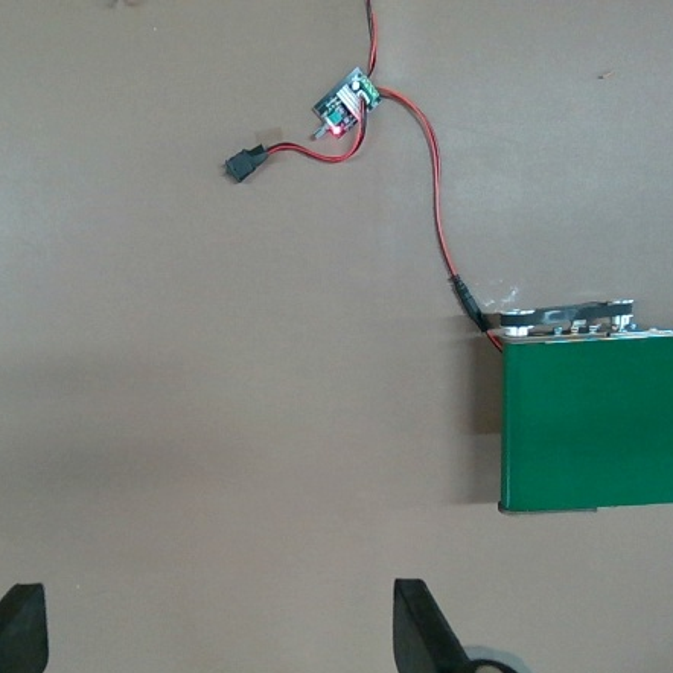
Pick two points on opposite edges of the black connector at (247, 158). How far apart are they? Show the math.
True span ≈ 3.9 cm
Endpoints: (229, 174), (263, 146)
Span in the image = √((263 − 229)² + (174 − 146)²) = 44 px
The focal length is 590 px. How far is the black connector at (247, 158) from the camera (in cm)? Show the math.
Distance = focal length × true span ÷ span in the image = 590 × 3.9 ÷ 44 = 52.3 cm
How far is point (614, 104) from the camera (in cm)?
51.2
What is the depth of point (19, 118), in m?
0.530
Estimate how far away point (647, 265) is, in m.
0.538
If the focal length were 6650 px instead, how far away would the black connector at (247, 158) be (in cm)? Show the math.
Distance = focal length × true span ÷ span in the image = 6650 × 3.9 ÷ 44 = 589.4 cm
